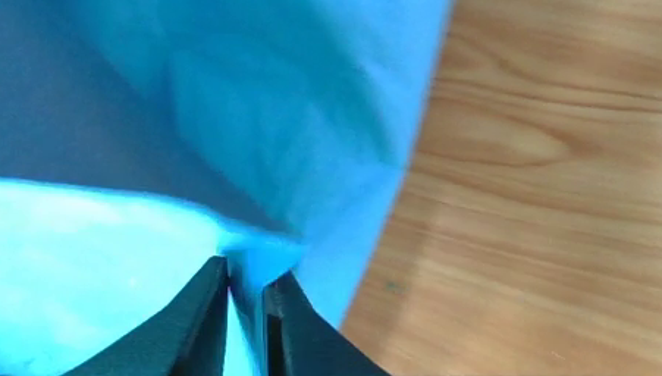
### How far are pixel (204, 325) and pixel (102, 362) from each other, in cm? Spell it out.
two centimetres

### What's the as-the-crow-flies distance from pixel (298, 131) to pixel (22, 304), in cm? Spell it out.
fourteen centimetres

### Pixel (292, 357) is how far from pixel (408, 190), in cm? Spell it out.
ten centimetres

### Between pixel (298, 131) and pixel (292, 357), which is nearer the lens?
pixel (292, 357)

